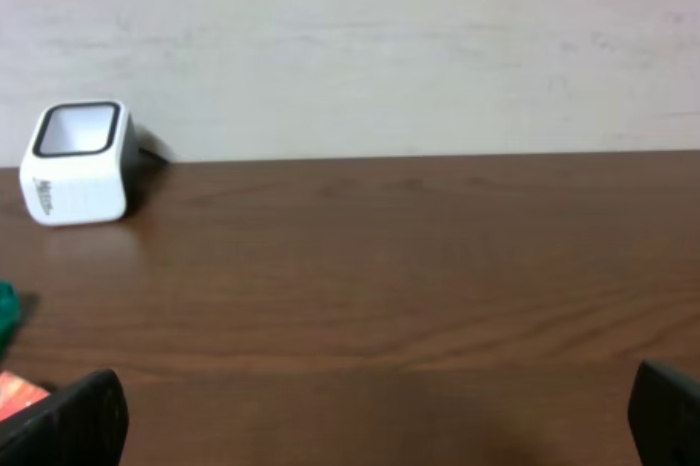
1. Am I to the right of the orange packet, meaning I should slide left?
Yep.
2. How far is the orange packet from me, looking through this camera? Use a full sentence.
Relative to the camera, the orange packet sits at a depth of 26.5 centimetres.
